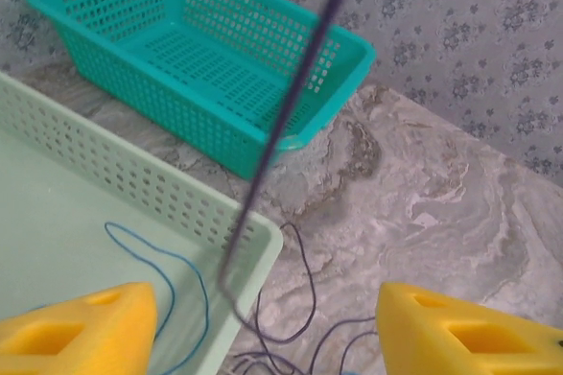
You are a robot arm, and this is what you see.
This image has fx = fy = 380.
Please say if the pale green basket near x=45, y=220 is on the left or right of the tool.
My answer: left.
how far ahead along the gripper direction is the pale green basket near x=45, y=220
The pale green basket near x=45, y=220 is 21.7 centimeters ahead.
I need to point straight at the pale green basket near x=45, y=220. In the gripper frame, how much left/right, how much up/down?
Move the gripper 20.3 centimeters to the left and 12.5 centimeters down.
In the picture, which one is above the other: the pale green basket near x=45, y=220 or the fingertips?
In the picture, the pale green basket near x=45, y=220 is above the fingertips.
